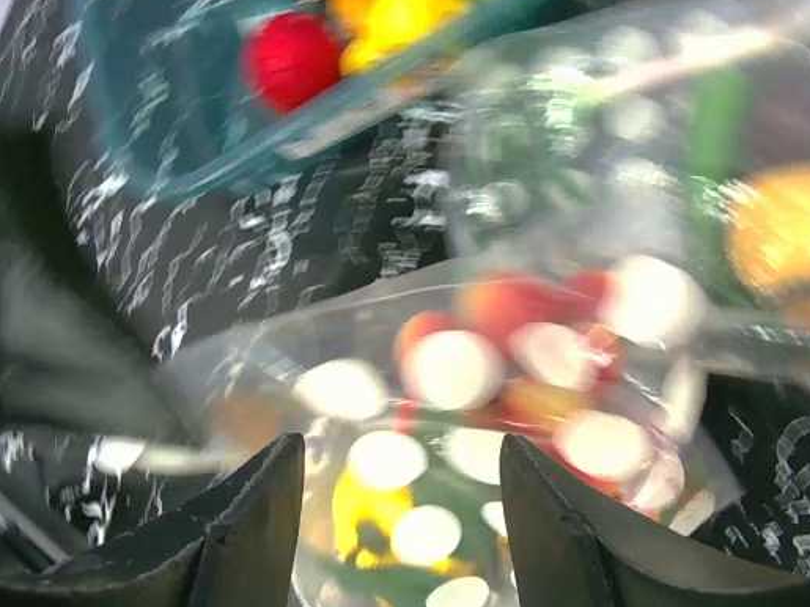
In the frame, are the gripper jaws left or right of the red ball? Right.
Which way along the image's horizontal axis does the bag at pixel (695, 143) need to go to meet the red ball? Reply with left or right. Left.
